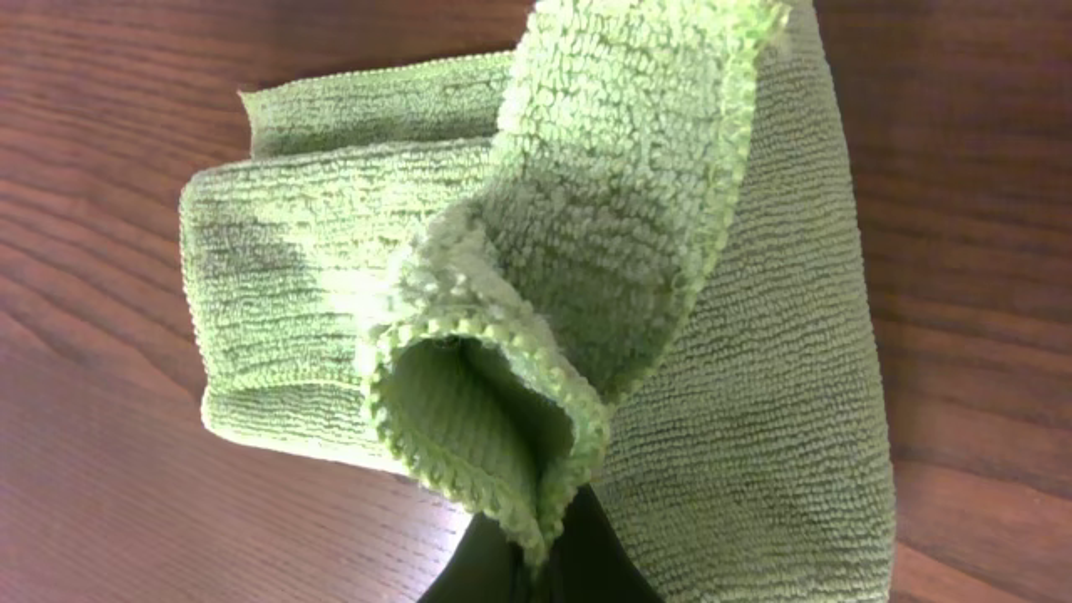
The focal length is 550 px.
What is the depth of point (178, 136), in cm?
20.2
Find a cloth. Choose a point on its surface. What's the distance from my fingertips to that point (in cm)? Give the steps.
Where the fingertips would meet: pixel (529, 498), depth ≈ 9.5 cm
Cloth: pixel (523, 245), depth ≈ 9.6 cm
Ahead = object depth - fingertip depth = 9.6 - 9.5 = 0.1 cm
Right of the fingertips ≈ -0.1 cm
Down from the fingertips ≈ -4.4 cm
Distance = √(ahead² + right² + down²) = √(0.1² + (-0.1)² + (-4.4)²) = 4.4 cm
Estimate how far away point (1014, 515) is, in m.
0.123
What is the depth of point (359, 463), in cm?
16.6
